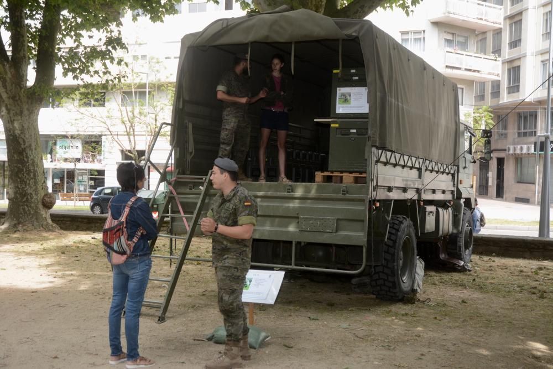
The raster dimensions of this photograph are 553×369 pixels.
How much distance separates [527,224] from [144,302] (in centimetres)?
2148

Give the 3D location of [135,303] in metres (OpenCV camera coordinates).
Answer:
(-1.09, 0.92, 5.04)

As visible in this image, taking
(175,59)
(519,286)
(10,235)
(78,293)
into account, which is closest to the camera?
(78,293)

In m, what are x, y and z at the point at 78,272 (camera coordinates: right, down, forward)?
(-3.14, 1.39, 10.33)

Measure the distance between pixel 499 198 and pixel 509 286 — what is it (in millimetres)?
37481

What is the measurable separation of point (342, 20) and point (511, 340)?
12.8 ft

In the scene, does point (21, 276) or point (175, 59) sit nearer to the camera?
point (21, 276)

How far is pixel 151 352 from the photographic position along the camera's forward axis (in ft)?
18.4

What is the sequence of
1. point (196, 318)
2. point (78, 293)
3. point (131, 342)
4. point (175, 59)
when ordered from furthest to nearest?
point (175, 59) > point (78, 293) > point (196, 318) > point (131, 342)

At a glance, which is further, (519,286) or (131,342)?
(519,286)

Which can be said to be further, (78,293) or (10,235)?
(10,235)

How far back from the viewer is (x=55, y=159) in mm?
40875

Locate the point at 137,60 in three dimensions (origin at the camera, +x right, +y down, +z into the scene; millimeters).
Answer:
(-7356, -6607, 34656)

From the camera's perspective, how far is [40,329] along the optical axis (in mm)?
6422

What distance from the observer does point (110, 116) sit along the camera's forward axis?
36250mm

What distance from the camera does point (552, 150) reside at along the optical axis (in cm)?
1925

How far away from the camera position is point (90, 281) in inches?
370

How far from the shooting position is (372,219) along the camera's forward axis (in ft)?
24.5

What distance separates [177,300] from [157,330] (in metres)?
1.67

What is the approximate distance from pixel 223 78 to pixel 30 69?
36927 mm

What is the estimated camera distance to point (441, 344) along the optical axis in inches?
242

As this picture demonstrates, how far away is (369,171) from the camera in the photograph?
702cm

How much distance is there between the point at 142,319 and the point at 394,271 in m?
3.07
